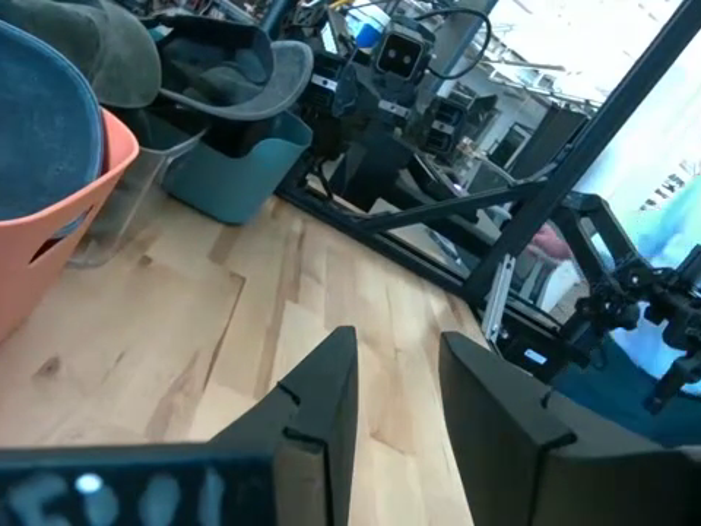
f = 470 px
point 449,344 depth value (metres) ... 0.099
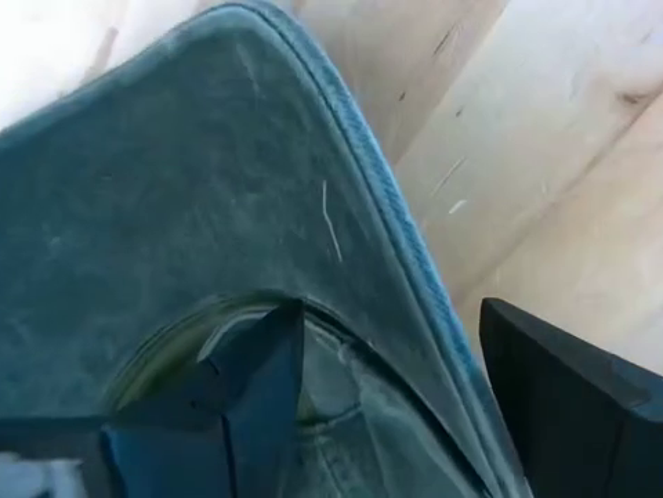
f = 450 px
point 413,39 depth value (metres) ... 0.120
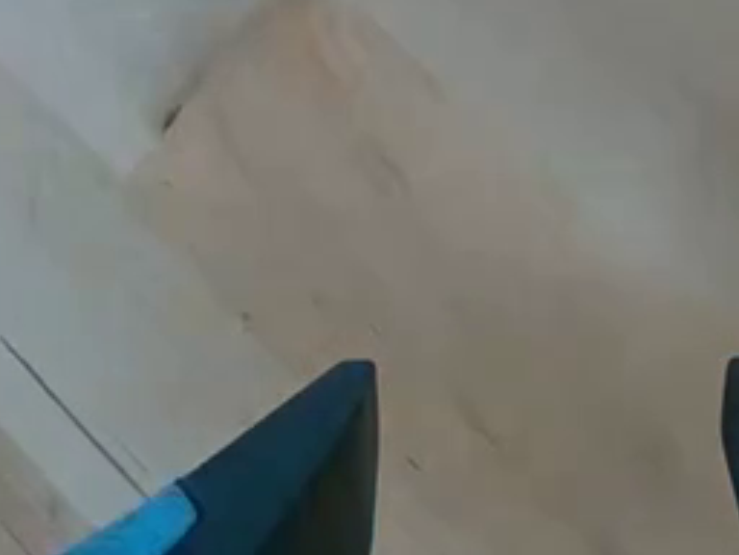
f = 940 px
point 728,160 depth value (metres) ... 0.117
